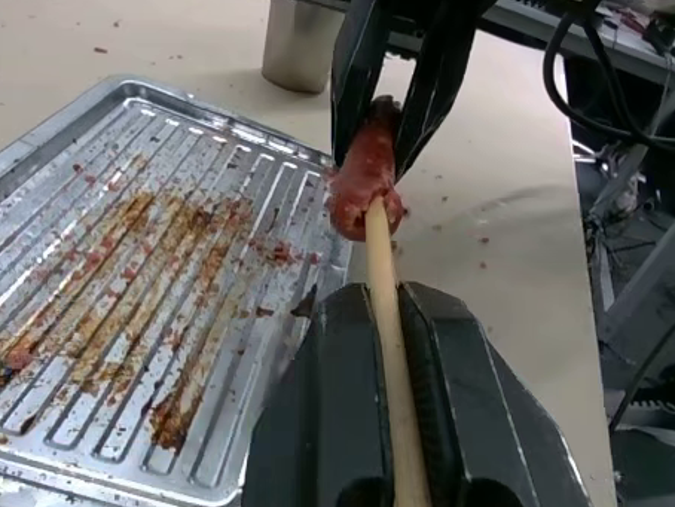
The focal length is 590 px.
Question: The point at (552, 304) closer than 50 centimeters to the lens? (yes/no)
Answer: Yes.

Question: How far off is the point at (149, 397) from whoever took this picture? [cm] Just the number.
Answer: 16.8

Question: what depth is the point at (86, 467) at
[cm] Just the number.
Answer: 14.5

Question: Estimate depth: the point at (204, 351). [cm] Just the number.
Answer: 18.7

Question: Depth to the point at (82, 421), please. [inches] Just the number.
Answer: 6.1

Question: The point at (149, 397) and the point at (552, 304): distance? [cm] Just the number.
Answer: 18.8

